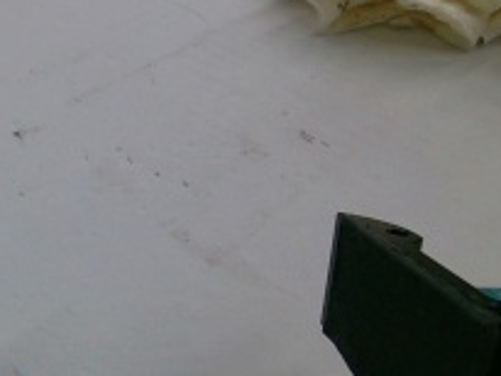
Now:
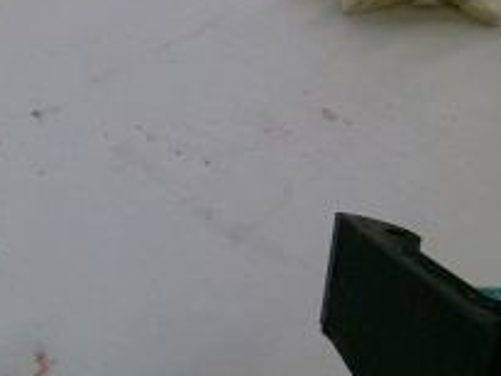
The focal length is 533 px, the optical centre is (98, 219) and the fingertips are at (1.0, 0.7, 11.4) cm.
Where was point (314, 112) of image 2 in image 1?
[293, 133]
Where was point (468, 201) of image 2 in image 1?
[443, 224]
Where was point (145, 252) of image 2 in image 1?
[123, 276]
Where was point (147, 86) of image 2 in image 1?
[128, 107]
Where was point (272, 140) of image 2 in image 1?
[250, 162]
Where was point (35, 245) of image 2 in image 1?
[13, 268]
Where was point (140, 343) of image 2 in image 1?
[116, 368]
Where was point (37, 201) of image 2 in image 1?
[17, 223]
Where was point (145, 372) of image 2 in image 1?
out of view
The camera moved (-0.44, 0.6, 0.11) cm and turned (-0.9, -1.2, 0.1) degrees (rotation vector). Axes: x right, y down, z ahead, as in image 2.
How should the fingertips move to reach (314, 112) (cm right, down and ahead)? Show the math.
Match in image 1: (293, 133)
Lens distortion: small, but the shift is too small to rely on once the turn is undone
Depth by eye ≈ 27.0 cm
Right of the camera = (x - centre x) * depth / focal length = (314 - 98) * 27.0 / 533 = 10.9 cm
Down from the camera = (y - centre y) * depth / focal length = (112 - 219) * 27.0 / 533 = -5.4 cm
From the fingertips = (right, down, depth) - fingertips = (10.9, -5.4, 27.0) - (1.0, 0.7, 11.4) = (9.9, -6.1, 15.6) cm
Would the fingertips close on that exact spot? no
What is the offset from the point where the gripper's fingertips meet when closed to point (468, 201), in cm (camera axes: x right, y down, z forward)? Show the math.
Match in image 1: (443, 224)
Lens distortion: small
Corrected for the turn = (443, 224) rotated by (0.9, 1.2, -0.1) degrees = (459, 215)
Shift in y = 215 - 201 = 14 px
Pixels from centre = 215 - 219 = -4 px
Depth = (focal length * move down - pixels from centre * move ahead) / shift = (533 * 0.6 - (-4) * 0.11) / 14 = (319.8 - (-0.44)) / 14 = 320.24 / 14 = 22.9 cm
Right of the camera ≈ 16.1 cm
Down from the camera ≈ -0.8 cm
From the fingertips = (right, down, depth) - fingertips = (16.1, -0.8, 22.9) - (1.0, 0.7, 11.4) = (15.1, -1.5, 11.5) cm
Would the fingertips close on that exact spot? no
